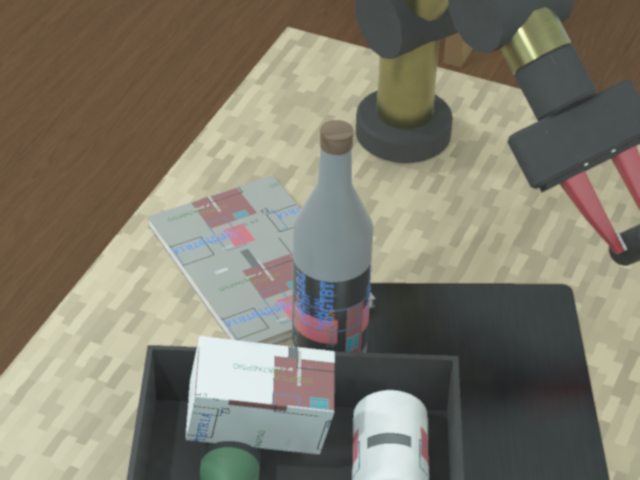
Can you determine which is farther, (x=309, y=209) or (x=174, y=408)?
(x=174, y=408)

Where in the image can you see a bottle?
(332, 254)

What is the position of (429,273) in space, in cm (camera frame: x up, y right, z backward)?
(-3.6, 11.9, -174.1)

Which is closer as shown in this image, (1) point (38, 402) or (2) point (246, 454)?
(2) point (246, 454)

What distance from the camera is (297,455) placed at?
1.538 metres

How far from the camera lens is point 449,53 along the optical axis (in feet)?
11.624

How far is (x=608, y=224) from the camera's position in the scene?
1.607 m

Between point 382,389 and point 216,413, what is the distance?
0.199 m

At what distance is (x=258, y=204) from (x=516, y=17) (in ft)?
1.256

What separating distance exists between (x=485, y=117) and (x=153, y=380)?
2.000 ft

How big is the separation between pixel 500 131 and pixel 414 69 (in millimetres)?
171

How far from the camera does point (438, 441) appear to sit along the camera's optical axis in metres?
1.555

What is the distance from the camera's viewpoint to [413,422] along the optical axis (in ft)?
4.879

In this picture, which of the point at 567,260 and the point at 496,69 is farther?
the point at 496,69

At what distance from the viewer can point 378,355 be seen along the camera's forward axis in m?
1.540

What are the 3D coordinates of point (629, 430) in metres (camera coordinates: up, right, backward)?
(-0.188, 0.305, -1.576)

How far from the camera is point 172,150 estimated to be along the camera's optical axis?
10.882ft

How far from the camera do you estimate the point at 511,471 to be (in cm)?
153.2
